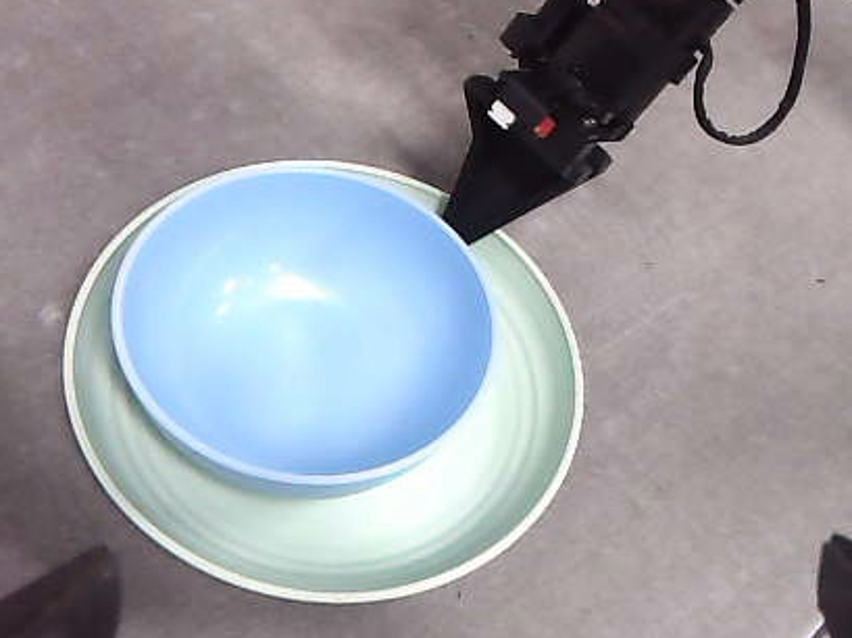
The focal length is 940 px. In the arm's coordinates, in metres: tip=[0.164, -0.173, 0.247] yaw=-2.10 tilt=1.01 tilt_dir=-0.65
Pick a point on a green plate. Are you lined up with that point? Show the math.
Green plate: pixel (396, 538)
Spot straight below the gripper: below the image
Error right in the image ≈ 0.010 m
Error up in the image ≈ 0.103 m
Image right, in the arm's axes = (cos(yaw), sin(yaw)) = (cos(-2.10), sin(-2.10)) = (-0.505, -0.863)
Image up, in the arm's axes = (-sin(yaw), cos(yaw)) = (0.863, -0.505)
Move = error right · image right + error up · image up = 0.010 · (-0.505, -0.863) + 0.103 · (0.863, -0.505) = (0.084, -0.061) m
Goal = tip + move = (0.164, -0.173) + (0.084, -0.061) = (0.248, -0.234) m
Length of the move = √(0.084² + (-0.061)²) = 0.104 m
Lined up (within 0.02 m)? 0.104 ≥ 0.02, so no
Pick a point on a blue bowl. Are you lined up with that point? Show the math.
Blue bowl: pixel (303, 338)
Spot straight below the gripper: below the image
Error right in the image ≈ -0.034 m
Error up in the image ≈ 0.189 m
Image right, in the arm's axes = (cos(yaw), sin(yaw)) = (cos(-2.10), sin(-2.10)) = (-0.505, -0.863)
Image up, in the arm's axes = (-sin(yaw), cos(yaw)) = (0.863, -0.505)
Move = error right · image right + error up · image up = -0.034 · (-0.505, -0.863) + 0.189 · (0.863, -0.505) = (0.180, -0.066) m
Goal = tip + move = (0.164, -0.173) + (0.180, -0.066) = (0.344, -0.239) m
Length of the move = √(0.180² + (-0.066)²) = 0.192 m
Lined up (within 0.02 m)? 0.192 ≥ 0.02, so no
